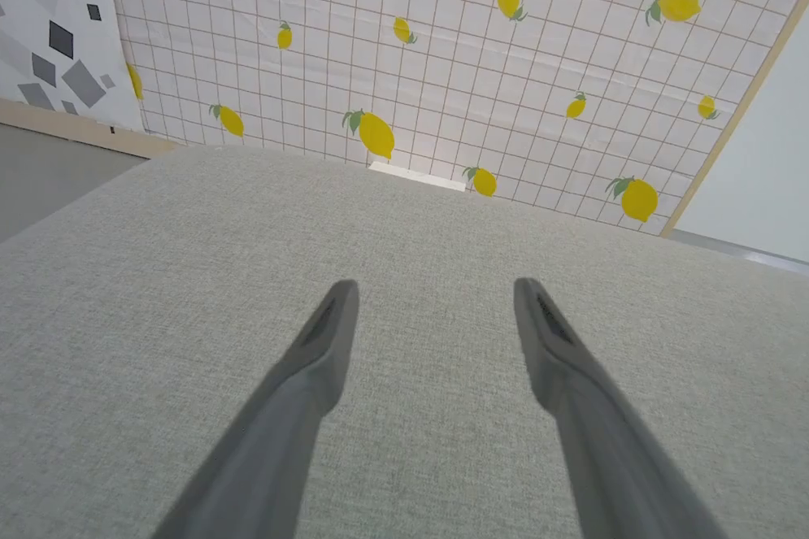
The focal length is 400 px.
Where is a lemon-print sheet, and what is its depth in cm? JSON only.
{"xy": [550, 93], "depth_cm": 74.9}
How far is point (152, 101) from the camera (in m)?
0.882
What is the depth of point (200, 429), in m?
0.158
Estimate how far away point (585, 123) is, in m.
0.770
